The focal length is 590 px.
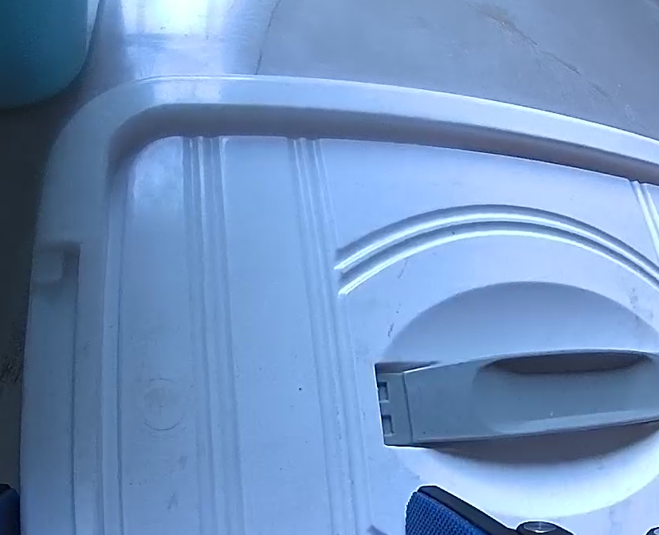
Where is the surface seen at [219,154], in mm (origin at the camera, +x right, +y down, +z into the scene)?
(-32, -35, 176)

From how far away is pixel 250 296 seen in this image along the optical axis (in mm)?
154

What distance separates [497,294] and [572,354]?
0.102 ft

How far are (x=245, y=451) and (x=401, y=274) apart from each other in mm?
68

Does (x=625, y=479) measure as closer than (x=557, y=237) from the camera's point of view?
Yes

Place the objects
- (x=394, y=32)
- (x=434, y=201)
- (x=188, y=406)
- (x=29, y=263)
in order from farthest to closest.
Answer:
(x=394, y=32) > (x=434, y=201) > (x=29, y=263) > (x=188, y=406)

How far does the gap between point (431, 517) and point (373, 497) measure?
19mm

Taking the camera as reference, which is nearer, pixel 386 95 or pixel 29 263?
pixel 29 263

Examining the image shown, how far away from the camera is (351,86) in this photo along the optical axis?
0.20 meters

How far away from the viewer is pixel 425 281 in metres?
0.17

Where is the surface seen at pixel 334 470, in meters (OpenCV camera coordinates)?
(0.002, 0.048, 0.136)

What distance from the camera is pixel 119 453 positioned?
4.91 inches

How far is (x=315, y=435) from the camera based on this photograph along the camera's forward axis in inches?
5.48

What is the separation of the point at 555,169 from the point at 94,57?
0.576 ft

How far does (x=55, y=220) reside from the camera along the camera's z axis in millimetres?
149

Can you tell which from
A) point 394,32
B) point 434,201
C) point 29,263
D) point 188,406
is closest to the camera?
point 188,406

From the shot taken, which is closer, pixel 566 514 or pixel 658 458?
pixel 566 514

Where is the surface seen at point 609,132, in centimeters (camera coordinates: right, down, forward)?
(12.0, -6.0, 23.3)

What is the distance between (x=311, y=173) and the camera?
0.18 m

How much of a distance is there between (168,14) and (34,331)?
0.494ft

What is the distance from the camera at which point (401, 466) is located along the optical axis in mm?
142

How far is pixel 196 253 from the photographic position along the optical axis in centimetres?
15.6

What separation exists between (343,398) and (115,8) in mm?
182
